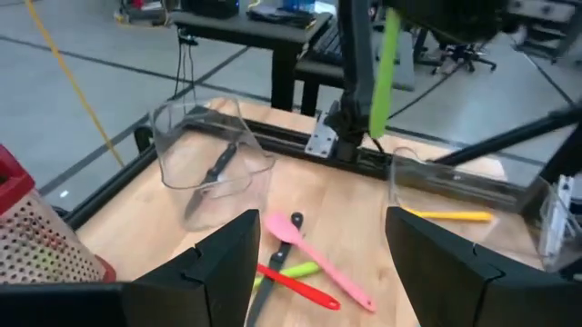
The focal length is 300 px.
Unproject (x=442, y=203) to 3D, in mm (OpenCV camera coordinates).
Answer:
(288, 71, 567)

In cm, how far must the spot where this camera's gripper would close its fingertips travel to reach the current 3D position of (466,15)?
22.4

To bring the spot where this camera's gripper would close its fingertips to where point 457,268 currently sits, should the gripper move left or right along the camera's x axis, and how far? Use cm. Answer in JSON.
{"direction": "right", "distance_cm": 2.7}

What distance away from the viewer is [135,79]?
283.4 cm

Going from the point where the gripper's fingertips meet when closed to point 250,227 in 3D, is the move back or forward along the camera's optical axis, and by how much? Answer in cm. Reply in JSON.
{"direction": "back", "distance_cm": 2.0}

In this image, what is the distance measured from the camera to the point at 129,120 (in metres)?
2.296

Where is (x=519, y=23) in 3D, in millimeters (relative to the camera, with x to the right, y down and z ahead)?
(173, -110, 223)

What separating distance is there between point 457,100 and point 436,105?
0.321 metres

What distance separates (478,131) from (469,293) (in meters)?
2.857

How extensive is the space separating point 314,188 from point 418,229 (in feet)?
1.607

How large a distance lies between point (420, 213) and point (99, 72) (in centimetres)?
334.1

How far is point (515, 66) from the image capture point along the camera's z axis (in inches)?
149.24

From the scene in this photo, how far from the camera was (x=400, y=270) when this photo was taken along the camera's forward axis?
9.4cm

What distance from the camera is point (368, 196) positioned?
56.6 cm

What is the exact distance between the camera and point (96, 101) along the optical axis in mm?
2464

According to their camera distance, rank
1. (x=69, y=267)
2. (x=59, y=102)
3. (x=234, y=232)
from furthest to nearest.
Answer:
(x=59, y=102) > (x=69, y=267) > (x=234, y=232)

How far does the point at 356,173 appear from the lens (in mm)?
617

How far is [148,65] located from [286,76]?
273.4cm

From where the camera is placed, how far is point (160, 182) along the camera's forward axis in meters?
0.553

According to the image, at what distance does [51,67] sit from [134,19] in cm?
160.7

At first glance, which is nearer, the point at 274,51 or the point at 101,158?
the point at 274,51

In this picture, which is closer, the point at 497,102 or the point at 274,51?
the point at 274,51

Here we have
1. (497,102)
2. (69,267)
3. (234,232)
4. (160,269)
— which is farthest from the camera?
(497,102)

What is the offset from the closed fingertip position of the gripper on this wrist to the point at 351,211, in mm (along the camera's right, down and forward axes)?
(95, 62, 423)

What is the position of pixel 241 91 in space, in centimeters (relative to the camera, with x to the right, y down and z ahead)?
(-49.5, -71.6, 279.5)

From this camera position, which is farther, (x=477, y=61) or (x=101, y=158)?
(x=477, y=61)

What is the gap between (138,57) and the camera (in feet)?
10.605
